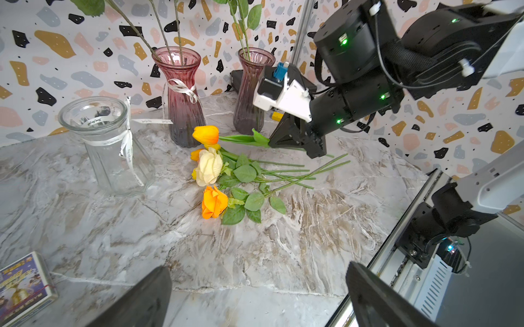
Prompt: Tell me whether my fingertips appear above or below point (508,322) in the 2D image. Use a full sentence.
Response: The fingertips appear above point (508,322) in the 2D image.

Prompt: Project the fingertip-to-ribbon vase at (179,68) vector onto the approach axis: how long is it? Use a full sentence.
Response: Counting only the direction the gripper points, the ribbon vase at (179,68) is ahead of the jaw tips by 0.352 meters.

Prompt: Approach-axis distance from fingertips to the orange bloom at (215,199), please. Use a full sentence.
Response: In the gripper's forward direction, the gap from the tips to the orange bloom at (215,199) measures 0.265 meters.

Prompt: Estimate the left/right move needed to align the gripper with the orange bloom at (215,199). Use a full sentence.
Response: To line the gripper up with the orange bloom at (215,199), it needs to move 0.093 meters left.

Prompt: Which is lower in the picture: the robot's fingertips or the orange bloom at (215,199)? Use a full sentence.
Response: In the picture, the robot's fingertips appear lower than the orange bloom at (215,199).

